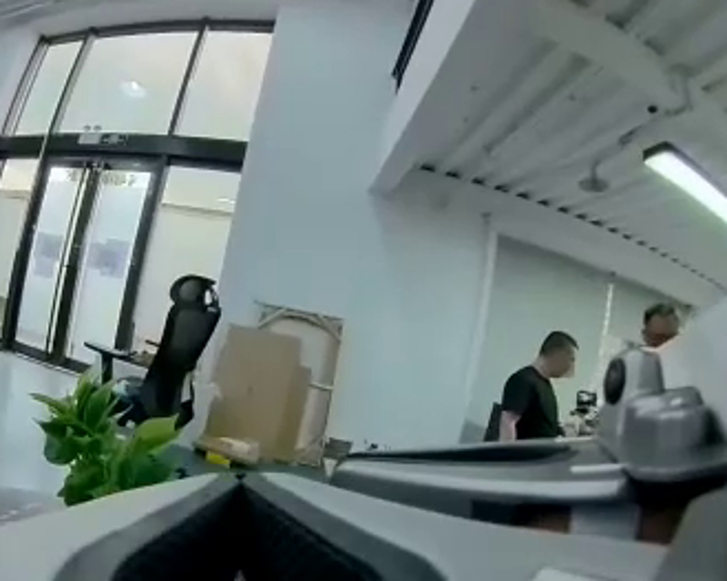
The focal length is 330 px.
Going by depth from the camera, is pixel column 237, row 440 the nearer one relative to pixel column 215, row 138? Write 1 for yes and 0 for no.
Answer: 1
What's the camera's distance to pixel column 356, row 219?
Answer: about 3.03 meters
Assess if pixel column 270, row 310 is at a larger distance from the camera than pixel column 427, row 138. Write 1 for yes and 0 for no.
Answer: 1
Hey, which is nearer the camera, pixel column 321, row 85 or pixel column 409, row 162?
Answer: pixel column 409, row 162
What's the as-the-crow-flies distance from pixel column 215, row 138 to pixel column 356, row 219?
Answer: about 1.74 meters
